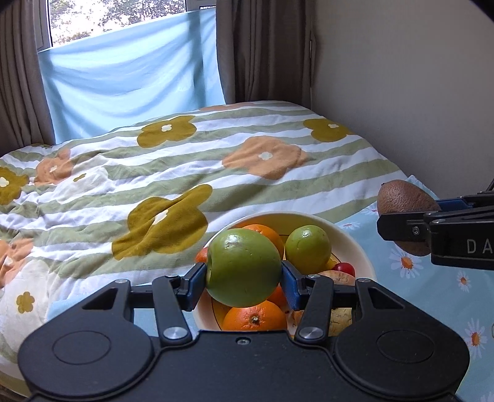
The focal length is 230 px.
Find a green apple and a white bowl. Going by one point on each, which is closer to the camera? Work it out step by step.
Green apple: at (244, 261), depth ≈ 12.5 cm
White bowl: at (347, 250), depth ≈ 25.6 cm
Comparison: 12.5 < 25.6
Closer to the camera: green apple
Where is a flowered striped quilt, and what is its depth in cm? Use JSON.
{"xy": [131, 201], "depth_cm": 64.4}
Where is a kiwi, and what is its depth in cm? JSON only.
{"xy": [398, 196], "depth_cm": 13.3}
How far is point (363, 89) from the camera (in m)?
0.881
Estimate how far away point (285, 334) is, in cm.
6.2
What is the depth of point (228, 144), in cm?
83.7
